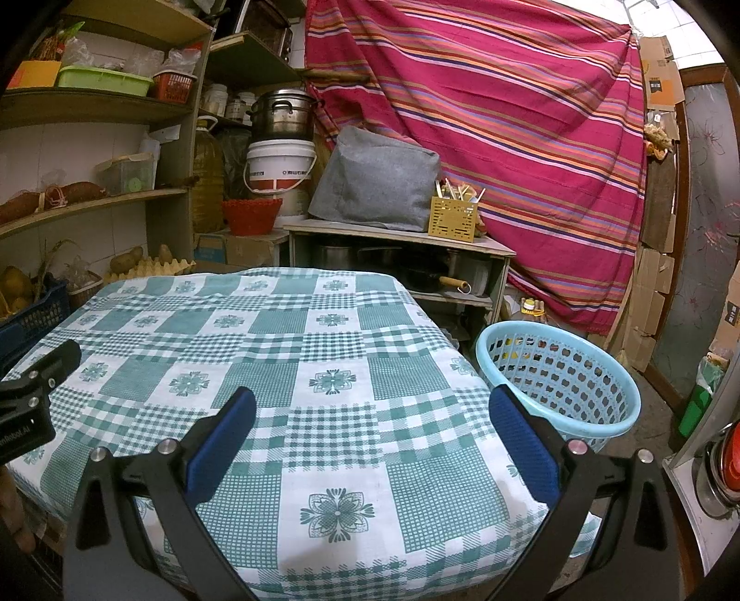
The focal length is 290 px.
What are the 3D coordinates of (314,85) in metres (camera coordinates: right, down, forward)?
(-0.281, -1.079, 1.084)

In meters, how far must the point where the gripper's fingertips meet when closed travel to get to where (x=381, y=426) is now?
0.129

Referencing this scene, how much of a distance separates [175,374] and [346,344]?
0.221 metres

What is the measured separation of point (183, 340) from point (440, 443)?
1.142 feet

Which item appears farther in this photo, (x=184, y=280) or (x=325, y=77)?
(x=325, y=77)

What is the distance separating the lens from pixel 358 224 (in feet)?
3.365

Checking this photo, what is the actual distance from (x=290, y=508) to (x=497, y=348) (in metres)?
0.358

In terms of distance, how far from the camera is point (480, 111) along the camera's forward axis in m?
0.990

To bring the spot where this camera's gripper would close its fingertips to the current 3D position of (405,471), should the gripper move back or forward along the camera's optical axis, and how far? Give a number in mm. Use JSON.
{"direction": "forward", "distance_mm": 60}

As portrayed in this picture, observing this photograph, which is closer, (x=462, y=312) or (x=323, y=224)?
(x=323, y=224)

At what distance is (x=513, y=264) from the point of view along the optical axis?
122.4 centimetres

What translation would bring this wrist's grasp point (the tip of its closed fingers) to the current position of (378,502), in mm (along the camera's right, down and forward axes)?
(4, 101, 33)

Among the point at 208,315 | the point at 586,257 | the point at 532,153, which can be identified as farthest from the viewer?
the point at 586,257

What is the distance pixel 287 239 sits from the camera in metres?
0.948

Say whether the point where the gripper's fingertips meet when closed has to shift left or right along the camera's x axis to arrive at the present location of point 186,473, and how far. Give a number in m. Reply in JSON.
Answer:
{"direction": "left", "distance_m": 0.053}

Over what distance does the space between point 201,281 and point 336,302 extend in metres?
0.299

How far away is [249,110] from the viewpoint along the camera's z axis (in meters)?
1.038

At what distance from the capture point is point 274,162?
991 mm

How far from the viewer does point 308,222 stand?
3.415 feet

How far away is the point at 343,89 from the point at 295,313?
118.2 centimetres

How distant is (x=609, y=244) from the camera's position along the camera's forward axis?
1.070 m

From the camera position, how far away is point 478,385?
0.944 feet

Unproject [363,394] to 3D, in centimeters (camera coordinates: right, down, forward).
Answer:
(-0.7, 9.0, 27.3)

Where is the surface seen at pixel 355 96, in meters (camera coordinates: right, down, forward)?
(-0.071, -0.935, 1.035)

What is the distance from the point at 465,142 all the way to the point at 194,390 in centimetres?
125.4

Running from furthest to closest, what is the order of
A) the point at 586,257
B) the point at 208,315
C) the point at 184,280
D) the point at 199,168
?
the point at 586,257 → the point at 199,168 → the point at 184,280 → the point at 208,315

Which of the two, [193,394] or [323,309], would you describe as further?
[323,309]
